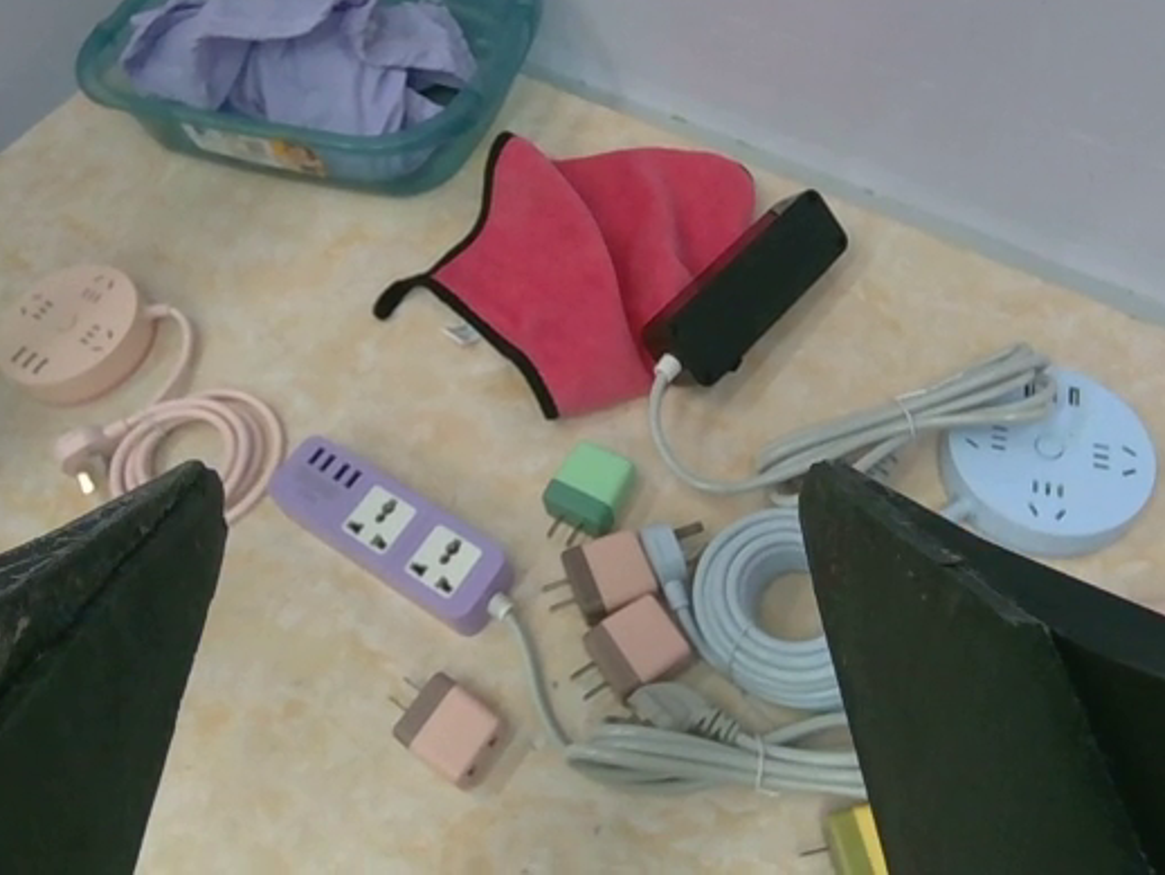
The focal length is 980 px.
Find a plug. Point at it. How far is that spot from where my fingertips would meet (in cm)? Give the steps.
Where the fingertips would meet: pixel (519, 476), depth ≈ 14.9 cm
Plug: pixel (448, 729), depth ≈ 50.5 cm
Forward = object depth - fingertip depth = 50.5 - 14.9 = 35.6 cm
Right of the fingertips ≈ -4.6 cm
Down from the fingertips ≈ 18.1 cm
Total distance = sqrt(forward^2 + right^2 + down^2) = sqrt(35.6^2 + (-4.6)^2 + 18.1^2) = 40.2 cm
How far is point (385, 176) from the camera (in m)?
0.753
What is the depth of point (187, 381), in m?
0.695
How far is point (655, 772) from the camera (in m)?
0.480
